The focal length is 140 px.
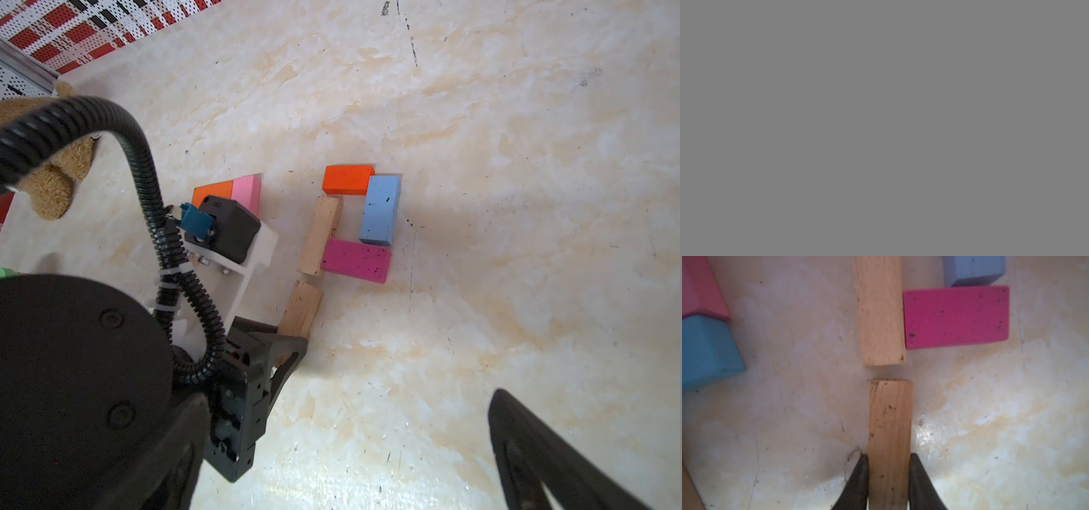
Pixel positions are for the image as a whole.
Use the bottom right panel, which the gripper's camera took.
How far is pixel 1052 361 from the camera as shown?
10.2 cm

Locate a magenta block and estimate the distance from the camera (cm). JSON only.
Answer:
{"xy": [955, 317], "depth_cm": 8.0}

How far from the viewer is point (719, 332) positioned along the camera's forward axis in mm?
75

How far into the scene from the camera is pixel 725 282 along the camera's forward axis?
0.081m

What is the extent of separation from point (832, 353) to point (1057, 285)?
156 millimetres

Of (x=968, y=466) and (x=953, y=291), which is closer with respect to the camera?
(x=953, y=291)

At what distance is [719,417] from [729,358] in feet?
0.127

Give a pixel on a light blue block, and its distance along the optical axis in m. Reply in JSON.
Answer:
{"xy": [972, 269], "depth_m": 0.078}

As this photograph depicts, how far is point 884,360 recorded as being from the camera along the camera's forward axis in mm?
79

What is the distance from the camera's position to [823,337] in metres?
0.088

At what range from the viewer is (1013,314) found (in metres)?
0.096

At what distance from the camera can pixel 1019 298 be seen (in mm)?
95

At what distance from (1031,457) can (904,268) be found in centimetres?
15.6

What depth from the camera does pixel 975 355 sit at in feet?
0.318

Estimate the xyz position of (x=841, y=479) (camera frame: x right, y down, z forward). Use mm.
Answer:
(-32, 63, 98)

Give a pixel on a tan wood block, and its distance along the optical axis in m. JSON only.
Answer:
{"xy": [889, 423], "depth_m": 0.082}

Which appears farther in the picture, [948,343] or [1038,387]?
[1038,387]

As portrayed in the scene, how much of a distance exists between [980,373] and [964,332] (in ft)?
0.113

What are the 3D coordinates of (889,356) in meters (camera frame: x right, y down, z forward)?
(0.001, -0.013, 0.079)
